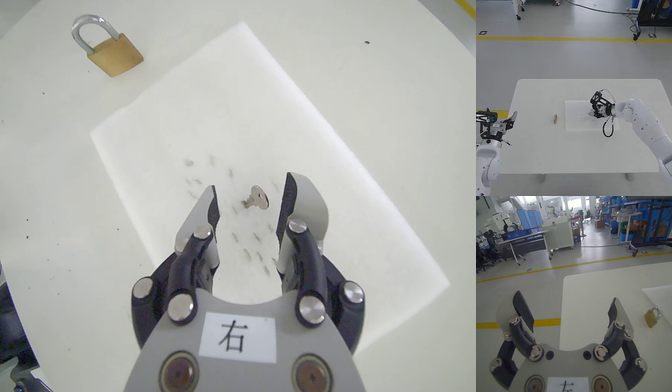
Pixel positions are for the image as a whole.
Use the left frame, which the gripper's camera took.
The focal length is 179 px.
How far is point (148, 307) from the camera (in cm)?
6.2
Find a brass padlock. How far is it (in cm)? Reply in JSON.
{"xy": [111, 51], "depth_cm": 17.0}
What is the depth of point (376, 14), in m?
0.154
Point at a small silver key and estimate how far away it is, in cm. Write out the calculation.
Location: (256, 198)
Endpoints: (255, 206), (257, 185)
Span in the image = √((257 - 255)² + (206 - 185)²) = 21 px
Actual span ≈ 1.7 cm
Distance = focal length · actual span / span in the image = 179 · 1.7 / 21 = 14.5 cm
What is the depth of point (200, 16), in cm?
18.5
